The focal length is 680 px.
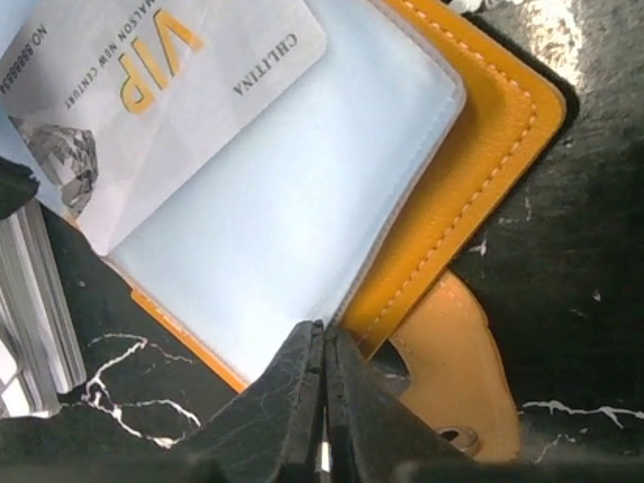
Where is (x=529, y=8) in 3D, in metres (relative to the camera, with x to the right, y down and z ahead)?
(0.035, -0.040, 0.115)

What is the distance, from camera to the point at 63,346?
20.2cm

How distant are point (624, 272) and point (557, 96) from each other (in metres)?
0.033

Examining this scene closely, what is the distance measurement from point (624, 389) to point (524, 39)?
66 millimetres

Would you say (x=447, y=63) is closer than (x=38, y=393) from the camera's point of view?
Yes

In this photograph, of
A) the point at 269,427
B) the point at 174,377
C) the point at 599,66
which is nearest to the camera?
the point at 269,427

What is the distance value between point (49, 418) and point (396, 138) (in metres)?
0.165

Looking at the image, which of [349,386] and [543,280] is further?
[543,280]

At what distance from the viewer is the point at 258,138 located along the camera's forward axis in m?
0.139

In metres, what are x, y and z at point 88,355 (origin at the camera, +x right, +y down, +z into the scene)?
(-0.071, 0.035, 0.205)

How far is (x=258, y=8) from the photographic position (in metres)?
0.129

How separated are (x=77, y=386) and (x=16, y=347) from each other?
24mm

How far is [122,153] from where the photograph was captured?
15.6 cm

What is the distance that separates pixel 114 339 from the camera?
0.644 feet

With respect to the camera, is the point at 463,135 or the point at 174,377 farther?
the point at 174,377

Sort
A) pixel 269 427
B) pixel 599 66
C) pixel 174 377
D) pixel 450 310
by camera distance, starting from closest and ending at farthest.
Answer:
pixel 269 427 → pixel 599 66 → pixel 450 310 → pixel 174 377

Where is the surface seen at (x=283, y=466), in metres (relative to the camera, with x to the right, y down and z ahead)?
(-0.004, 0.024, 0.072)

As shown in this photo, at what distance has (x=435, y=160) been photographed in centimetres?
12.5

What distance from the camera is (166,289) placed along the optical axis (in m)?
0.165

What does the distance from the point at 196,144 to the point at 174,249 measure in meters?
0.027

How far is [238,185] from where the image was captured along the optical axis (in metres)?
0.145

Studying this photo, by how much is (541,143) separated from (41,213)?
0.144 metres

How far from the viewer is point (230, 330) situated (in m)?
0.160
